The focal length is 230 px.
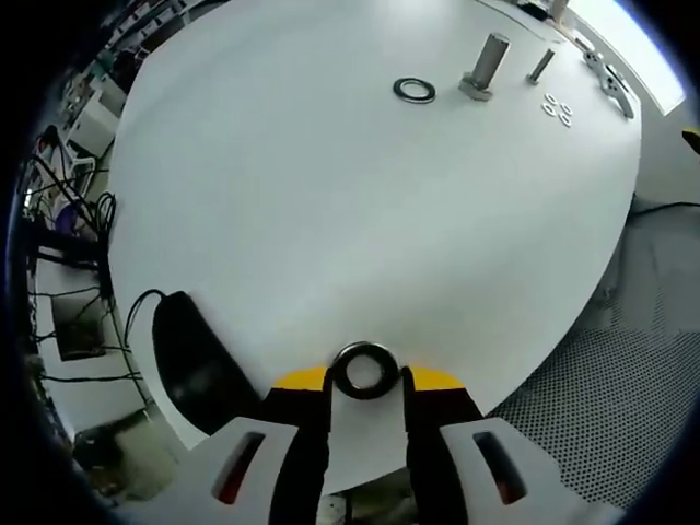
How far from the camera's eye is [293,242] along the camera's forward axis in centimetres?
13.4

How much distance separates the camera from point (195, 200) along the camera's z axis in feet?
0.458

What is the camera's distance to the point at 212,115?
15.1 cm

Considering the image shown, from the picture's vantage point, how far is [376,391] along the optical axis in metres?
0.120

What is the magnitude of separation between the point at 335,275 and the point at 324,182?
0.059 m

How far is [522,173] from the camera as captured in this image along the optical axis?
0.137 m

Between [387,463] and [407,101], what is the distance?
0.267 m

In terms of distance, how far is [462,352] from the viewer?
124 mm

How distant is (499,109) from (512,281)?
152 millimetres

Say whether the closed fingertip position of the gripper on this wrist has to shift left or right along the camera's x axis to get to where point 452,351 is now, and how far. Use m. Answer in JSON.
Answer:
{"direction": "right", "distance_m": 0.055}

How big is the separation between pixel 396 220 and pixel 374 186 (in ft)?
0.084

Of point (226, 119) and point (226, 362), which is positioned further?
point (226, 119)

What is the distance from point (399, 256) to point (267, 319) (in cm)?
8.8

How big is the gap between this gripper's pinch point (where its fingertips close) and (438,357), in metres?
0.047

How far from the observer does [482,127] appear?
0.142 metres

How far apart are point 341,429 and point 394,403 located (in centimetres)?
3.9

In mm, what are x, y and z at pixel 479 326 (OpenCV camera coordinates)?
(71, 37, 126)

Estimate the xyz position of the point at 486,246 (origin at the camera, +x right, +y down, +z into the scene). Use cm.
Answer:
(7.7, -1.3, 13.1)

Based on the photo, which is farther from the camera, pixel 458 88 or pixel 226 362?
pixel 458 88

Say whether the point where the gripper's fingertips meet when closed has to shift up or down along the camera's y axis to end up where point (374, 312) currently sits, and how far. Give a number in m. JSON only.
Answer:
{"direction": "up", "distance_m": 0.025}

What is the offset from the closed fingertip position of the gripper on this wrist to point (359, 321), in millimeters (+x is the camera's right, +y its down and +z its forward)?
(0, -20, 4)

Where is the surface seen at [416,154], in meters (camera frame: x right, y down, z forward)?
(0.035, -0.075, 0.139)

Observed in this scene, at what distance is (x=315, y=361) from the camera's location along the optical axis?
0.413ft

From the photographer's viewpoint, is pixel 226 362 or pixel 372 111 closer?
pixel 226 362

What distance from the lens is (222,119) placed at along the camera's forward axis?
0.489 feet
